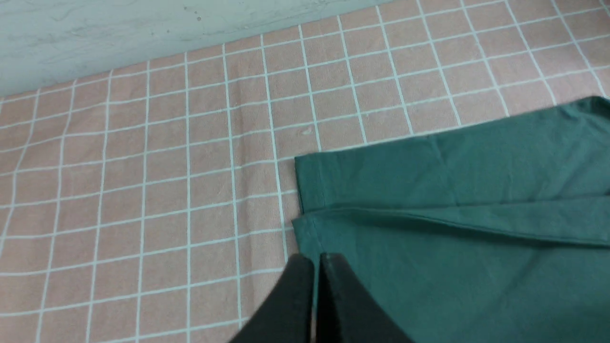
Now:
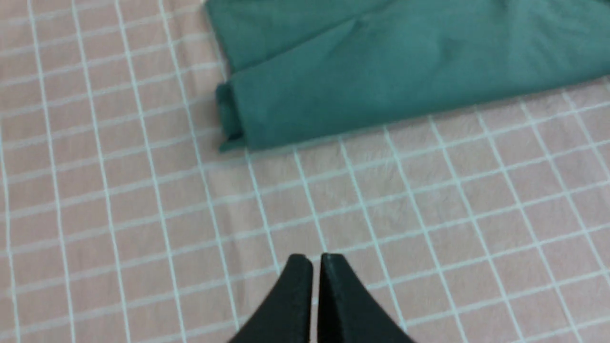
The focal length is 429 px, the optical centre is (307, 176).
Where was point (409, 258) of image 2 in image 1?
out of view
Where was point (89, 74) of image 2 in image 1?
[140, 238]
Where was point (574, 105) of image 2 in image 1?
out of view
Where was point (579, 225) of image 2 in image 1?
out of view
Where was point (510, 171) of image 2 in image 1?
out of view
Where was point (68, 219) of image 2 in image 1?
out of view
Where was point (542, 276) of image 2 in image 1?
out of view
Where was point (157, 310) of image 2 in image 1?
out of view
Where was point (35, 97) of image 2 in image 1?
[82, 260]
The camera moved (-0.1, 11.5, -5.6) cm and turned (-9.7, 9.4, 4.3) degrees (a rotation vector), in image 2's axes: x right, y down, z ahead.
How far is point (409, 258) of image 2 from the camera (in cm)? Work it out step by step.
In image 1: out of view, so can't triangulate
Depth by eye ≈ 39.6 cm
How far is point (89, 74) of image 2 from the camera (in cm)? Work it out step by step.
In image 1: (140, 238)
Lens distortion: small
With the camera's turn undone = (140, 238) rotated by (9.7, -9.4, -4.3) degrees = (58, 183)
Shift in y = 183 - 74 = 109 px
Pixels from centre = 183 - 176 = 7 px
Depth = (focal length × move down - pixels from centre × move ahead) / shift = (429 × 11.5 - 7 × (-5.6)) / 109 = (4933.5 - (-39.2)) / 109 = 4972.7 / 109 = 45.6 cm
